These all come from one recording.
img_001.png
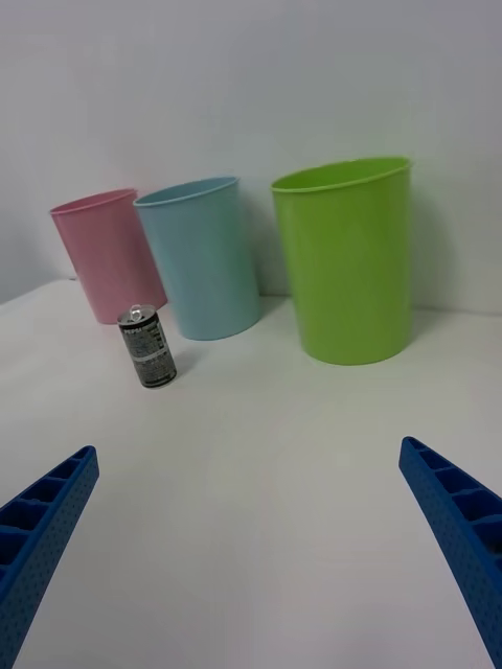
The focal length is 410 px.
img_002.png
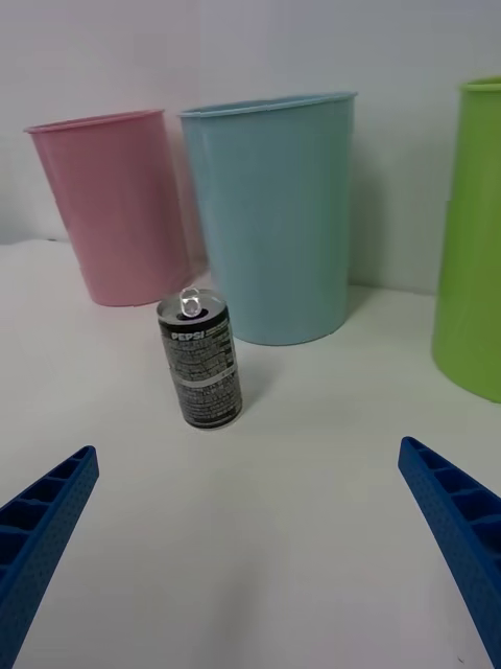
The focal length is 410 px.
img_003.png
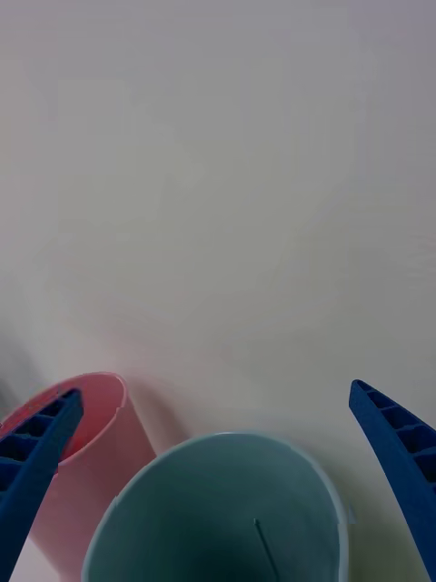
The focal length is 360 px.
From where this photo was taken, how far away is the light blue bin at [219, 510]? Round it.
31 cm.
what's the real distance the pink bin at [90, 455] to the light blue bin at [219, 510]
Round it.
13 cm.
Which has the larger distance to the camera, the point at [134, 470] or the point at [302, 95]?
The point at [134, 470].
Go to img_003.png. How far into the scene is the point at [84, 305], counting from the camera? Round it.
44 cm.
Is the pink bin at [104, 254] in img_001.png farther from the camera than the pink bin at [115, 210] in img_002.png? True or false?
True.
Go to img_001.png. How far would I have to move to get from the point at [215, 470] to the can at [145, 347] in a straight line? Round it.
20 cm.
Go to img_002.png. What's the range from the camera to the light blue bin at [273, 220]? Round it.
36 cm.
